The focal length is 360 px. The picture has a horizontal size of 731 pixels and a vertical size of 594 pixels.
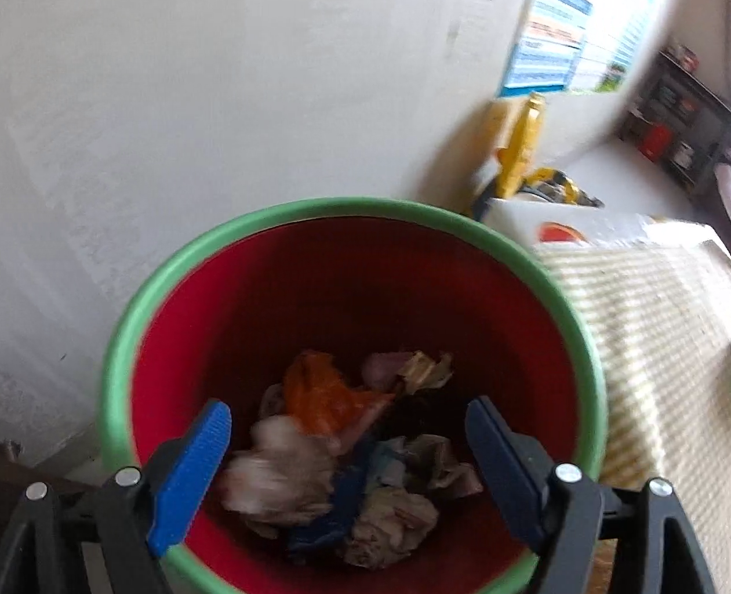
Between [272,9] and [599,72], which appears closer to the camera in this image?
[272,9]

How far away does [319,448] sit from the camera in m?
0.225

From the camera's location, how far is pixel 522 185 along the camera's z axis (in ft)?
2.640

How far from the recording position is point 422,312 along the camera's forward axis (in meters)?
0.270

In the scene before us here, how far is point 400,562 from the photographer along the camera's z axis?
0.203m

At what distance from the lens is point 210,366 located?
229 millimetres

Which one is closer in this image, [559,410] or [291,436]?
[559,410]

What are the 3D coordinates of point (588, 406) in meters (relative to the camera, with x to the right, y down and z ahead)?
(0.112, 0.054, 0.148)

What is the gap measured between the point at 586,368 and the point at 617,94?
1.765 m

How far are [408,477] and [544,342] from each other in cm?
14.2

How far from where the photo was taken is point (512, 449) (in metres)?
0.080

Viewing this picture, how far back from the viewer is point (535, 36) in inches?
19.54

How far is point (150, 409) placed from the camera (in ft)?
0.487

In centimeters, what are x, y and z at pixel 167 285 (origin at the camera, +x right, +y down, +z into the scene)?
(-10.2, -0.7, 16.5)

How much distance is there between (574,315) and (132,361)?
22.9cm

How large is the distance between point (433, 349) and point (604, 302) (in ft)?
0.487

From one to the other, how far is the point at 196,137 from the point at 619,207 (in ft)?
5.207

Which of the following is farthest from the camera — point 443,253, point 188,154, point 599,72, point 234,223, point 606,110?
point 606,110

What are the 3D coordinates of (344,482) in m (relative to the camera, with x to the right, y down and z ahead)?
(-0.014, 0.127, 0.221)

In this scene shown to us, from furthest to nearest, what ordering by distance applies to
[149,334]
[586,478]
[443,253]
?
1. [443,253]
2. [149,334]
3. [586,478]

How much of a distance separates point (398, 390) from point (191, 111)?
30.2cm

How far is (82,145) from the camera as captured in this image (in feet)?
0.675

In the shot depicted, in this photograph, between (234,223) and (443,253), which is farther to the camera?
(443,253)
